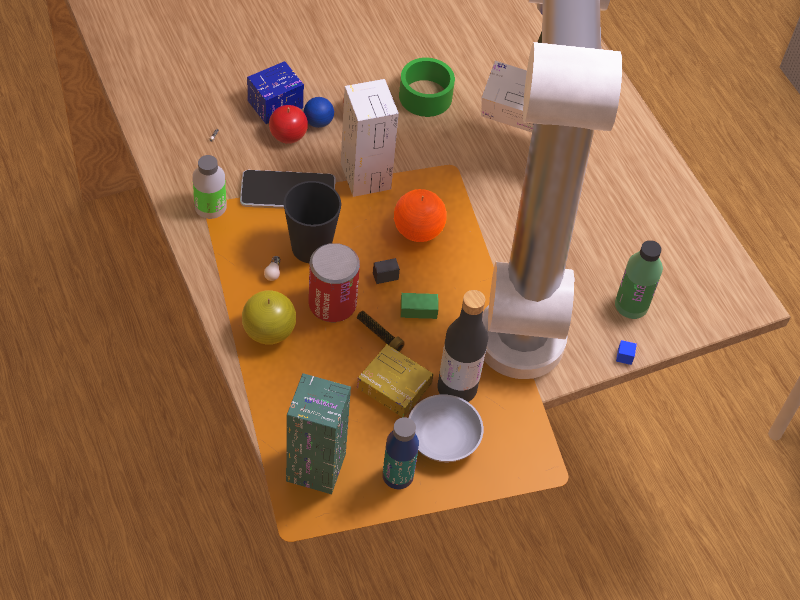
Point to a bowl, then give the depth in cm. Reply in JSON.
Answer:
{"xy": [447, 428], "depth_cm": 211.8}

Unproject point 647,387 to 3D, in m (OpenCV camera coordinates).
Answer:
(0.524, 0.185, 3.080)

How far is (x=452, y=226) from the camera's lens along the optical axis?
7.661 feet

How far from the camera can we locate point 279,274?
2.24m

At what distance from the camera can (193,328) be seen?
308.7 cm

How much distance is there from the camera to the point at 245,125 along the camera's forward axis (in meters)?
2.43

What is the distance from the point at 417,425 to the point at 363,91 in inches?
20.67

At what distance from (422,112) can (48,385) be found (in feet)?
3.44

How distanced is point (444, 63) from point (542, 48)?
2.104 feet

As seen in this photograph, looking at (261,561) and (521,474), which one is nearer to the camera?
(521,474)

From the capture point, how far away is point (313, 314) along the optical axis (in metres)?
2.22

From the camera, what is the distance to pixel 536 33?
2596 millimetres

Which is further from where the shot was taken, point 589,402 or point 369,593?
point 589,402

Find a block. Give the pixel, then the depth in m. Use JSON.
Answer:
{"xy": [386, 271], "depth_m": 2.238}

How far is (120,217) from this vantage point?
3.24 metres

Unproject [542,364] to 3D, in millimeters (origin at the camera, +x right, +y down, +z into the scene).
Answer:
(211, 96, 2157)

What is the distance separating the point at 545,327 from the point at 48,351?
133.4 centimetres

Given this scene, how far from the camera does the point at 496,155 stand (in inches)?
95.56
